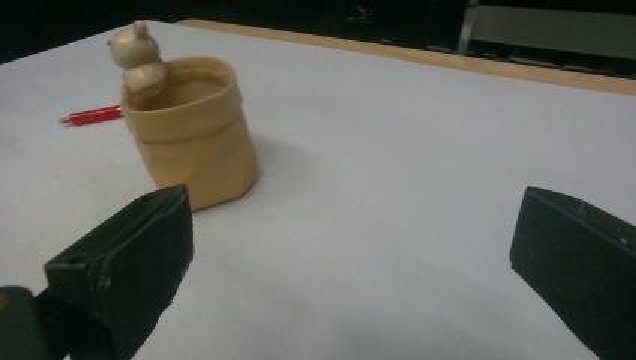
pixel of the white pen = not in frame
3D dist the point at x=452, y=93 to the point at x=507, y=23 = 144 centimeters
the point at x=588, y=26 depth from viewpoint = 130 centimeters
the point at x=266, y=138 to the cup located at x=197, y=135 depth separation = 10 centimeters
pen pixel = x=93, y=116
